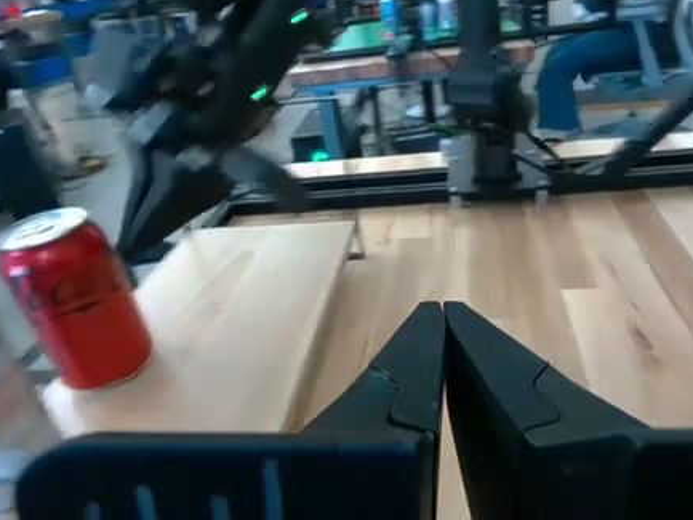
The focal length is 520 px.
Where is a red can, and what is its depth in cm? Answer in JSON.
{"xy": [61, 269], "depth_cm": 32.5}
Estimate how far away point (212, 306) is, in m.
0.455
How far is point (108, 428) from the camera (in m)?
0.342
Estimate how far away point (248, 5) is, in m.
0.334
